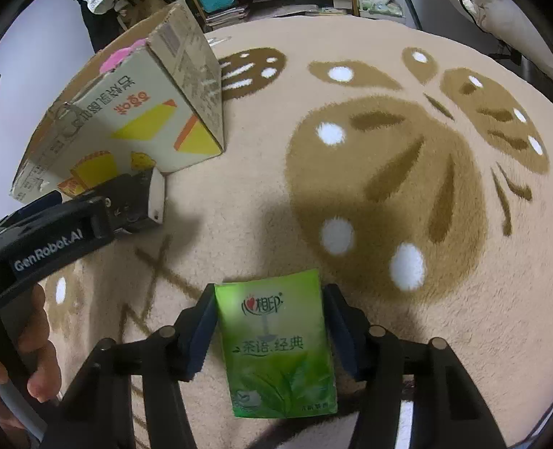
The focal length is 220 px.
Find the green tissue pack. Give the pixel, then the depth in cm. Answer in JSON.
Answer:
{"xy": [278, 346], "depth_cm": 9.2}

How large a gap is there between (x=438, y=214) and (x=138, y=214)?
21.3cm

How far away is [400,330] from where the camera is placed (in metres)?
0.102

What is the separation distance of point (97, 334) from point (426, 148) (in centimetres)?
32.7

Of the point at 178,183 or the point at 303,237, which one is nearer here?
the point at 303,237

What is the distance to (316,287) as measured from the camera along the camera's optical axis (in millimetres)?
98

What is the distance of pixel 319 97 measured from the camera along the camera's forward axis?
169mm

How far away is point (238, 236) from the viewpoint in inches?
5.65

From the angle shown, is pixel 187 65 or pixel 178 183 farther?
pixel 178 183

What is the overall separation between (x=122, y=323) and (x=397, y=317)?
20.3 cm

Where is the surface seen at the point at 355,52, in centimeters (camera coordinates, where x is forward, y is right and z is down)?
(18.9, 9.2, -20.0)

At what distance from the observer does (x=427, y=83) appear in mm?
153

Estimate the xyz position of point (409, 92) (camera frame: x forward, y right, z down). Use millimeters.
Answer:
(153, 124, -124)

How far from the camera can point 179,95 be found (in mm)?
109

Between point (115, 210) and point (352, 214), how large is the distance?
0.186 m

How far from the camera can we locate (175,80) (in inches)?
3.92

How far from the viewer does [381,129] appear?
14.6 centimetres
